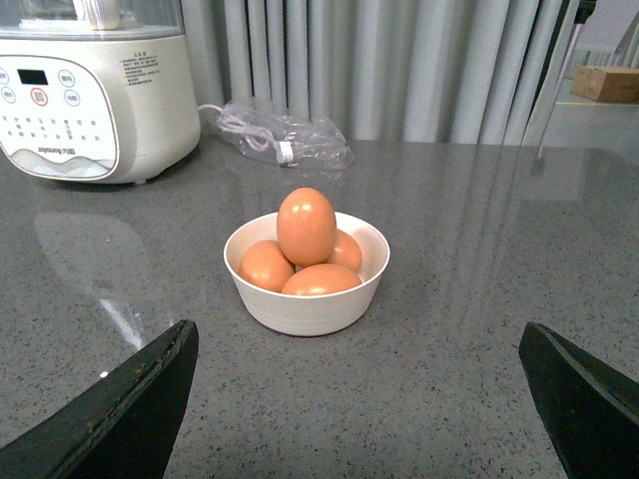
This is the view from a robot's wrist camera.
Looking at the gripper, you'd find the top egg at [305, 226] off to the left in this shot.
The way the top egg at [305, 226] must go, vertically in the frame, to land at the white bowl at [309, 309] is down.
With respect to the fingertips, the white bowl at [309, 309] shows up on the left side of the frame.
